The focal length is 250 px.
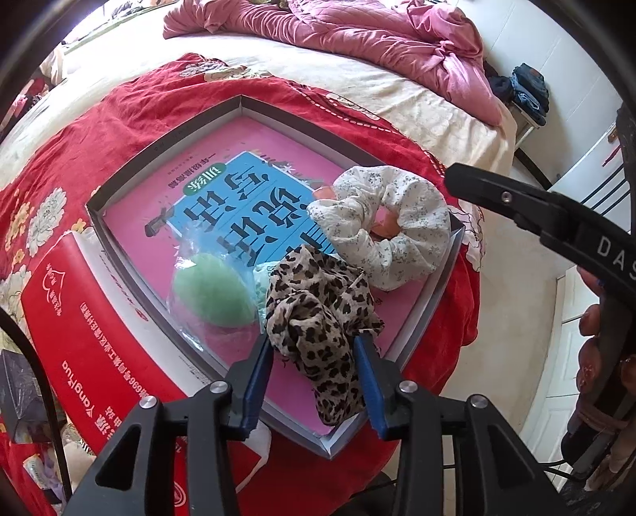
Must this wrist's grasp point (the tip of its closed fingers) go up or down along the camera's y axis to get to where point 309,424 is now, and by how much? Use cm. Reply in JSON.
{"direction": "down", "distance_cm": 6.7}

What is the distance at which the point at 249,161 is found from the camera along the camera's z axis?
22.5 cm

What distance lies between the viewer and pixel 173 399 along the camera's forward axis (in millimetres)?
80

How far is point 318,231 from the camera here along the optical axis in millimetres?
205

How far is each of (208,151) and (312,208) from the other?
0.162 meters

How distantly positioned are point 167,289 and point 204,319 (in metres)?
0.057

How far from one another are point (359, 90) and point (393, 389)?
44.5 cm

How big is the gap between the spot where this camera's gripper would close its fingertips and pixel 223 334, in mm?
67

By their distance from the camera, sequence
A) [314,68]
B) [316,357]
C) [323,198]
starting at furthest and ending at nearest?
[314,68] > [323,198] > [316,357]

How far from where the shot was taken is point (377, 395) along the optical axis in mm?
76

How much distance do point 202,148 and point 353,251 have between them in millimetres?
211

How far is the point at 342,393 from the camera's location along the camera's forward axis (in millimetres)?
114

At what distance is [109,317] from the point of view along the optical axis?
0.280 ft

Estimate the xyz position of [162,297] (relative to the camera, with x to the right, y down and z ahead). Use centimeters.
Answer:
(-12.1, 1.5, 16.6)

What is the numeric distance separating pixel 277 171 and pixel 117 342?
20.4 cm

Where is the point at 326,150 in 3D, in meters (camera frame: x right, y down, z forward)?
(0.011, -0.137, 0.237)

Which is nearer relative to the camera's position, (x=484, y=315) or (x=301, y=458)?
(x=301, y=458)

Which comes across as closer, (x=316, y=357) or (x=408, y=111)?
(x=316, y=357)

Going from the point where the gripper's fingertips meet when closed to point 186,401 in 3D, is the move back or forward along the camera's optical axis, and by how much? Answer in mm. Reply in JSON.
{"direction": "back", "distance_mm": 59}

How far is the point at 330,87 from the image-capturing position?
31.8 centimetres

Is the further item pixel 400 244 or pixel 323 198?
pixel 323 198

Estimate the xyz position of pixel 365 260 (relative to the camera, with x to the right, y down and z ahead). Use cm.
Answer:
(3.1, -1.1, 15.0)

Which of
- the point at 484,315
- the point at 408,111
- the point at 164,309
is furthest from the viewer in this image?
the point at 484,315

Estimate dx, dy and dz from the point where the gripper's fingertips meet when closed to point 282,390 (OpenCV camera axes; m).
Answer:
(-0.023, 0.043, 0.025)

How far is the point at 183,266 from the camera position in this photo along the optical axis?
0.134 m

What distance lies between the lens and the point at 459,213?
0.792 ft

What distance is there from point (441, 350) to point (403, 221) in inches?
4.61
